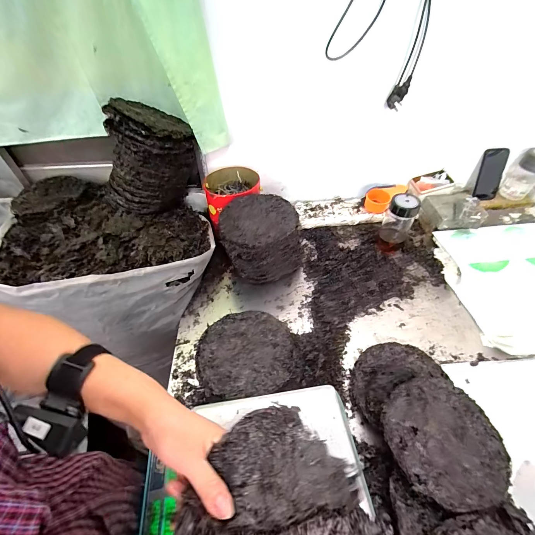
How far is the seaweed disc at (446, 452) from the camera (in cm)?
49.1
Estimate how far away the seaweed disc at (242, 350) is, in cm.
60.9
